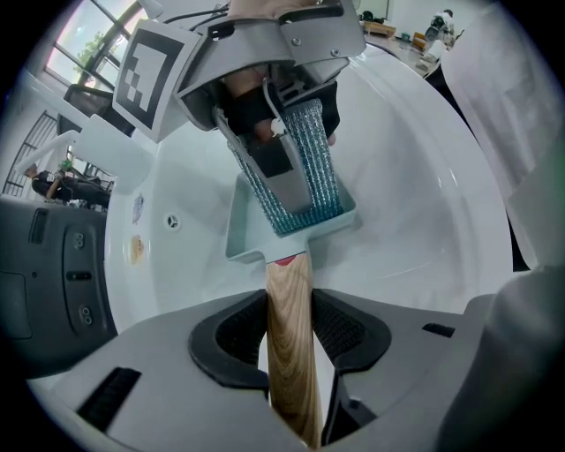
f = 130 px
depth check: the pan at 243,234 beyond the scrubber at 318,160? True or false?
true
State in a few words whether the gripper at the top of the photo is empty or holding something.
Holding something
Could you estimate how far pixel 367,267 is from the camera? Round it. Spell it out.
eleven centimetres
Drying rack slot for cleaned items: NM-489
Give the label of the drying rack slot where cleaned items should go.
Cleaned items should go in slot NM-489.
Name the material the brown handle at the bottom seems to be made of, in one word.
Wood
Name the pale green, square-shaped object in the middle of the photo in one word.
Pan
